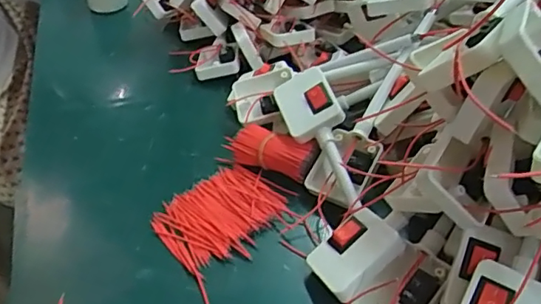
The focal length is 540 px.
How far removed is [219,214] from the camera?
13.55 inches

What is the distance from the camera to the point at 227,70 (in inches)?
18.34

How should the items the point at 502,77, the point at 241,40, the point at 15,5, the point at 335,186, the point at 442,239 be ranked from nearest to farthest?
1. the point at 502,77
2. the point at 442,239
3. the point at 335,186
4. the point at 241,40
5. the point at 15,5

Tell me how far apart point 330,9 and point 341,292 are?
0.958ft

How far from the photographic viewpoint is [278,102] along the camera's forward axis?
381 millimetres

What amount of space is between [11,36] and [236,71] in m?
0.622

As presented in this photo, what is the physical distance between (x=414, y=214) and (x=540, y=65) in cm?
11.1

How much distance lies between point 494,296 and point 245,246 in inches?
5.81

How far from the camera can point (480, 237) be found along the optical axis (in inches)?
10.21

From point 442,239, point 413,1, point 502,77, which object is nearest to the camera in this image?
point 502,77

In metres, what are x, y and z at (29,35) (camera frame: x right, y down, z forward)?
(-0.395, -0.192, 0.888)

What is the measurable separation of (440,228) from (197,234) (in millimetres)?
141

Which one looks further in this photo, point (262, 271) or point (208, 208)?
point (208, 208)

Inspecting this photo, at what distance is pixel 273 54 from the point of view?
1.579 ft

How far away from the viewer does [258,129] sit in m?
0.382

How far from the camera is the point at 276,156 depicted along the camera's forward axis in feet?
1.191

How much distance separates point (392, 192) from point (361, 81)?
0.124 metres

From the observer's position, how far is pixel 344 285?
27.8cm

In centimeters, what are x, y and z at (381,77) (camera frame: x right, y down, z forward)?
(7.9, -5.3, 38.6)

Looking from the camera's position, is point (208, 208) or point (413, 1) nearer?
point (208, 208)

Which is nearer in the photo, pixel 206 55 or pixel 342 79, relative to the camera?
pixel 342 79

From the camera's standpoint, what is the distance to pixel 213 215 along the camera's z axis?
344 mm

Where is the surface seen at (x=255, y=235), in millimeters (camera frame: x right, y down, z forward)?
(-9, 51, 331)
